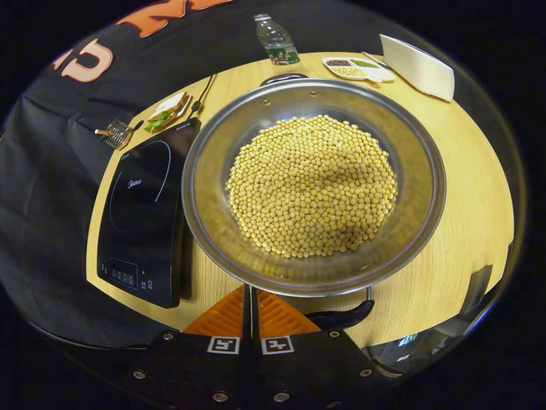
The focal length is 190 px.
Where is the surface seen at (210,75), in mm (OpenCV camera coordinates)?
(-211, -558, 490)

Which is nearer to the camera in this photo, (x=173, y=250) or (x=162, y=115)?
(x=173, y=250)

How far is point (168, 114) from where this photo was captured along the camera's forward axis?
1.145 ft

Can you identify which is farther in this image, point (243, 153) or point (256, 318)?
point (243, 153)

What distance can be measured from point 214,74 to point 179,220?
0.650 m

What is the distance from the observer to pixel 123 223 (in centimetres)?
21.0

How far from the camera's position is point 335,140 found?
192 millimetres

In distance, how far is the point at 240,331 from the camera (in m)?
0.072

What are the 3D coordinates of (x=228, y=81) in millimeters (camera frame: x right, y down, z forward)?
(-109, -401, 397)

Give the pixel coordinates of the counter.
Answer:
(458, 187)

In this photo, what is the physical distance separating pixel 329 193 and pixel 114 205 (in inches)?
13.47

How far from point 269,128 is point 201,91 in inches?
15.41

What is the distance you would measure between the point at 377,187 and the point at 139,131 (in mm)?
661

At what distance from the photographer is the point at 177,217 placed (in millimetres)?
190

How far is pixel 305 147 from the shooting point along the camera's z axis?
201 mm

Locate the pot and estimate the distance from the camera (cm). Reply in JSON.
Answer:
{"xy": [313, 185], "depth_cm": 18.6}

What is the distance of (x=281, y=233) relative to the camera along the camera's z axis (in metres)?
0.176

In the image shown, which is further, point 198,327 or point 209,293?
point 209,293

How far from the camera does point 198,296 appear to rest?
0.625ft
